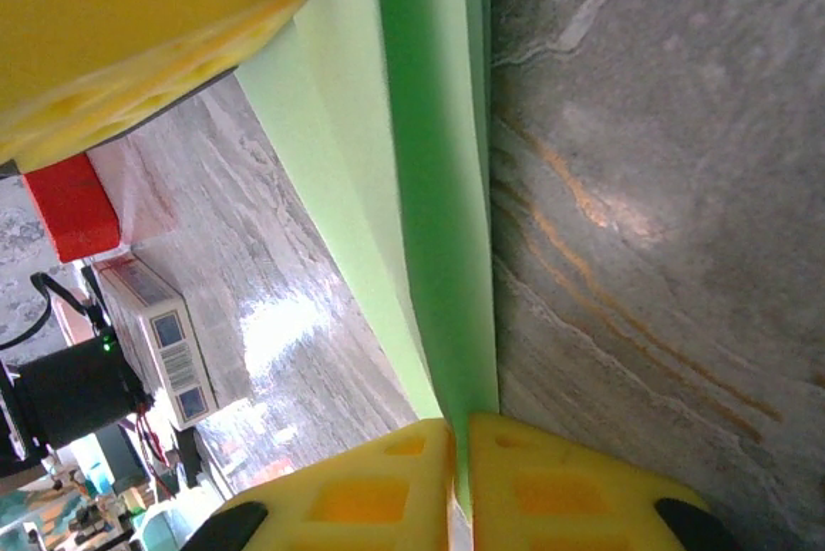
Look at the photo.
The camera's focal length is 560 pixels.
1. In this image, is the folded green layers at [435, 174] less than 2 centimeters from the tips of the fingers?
No
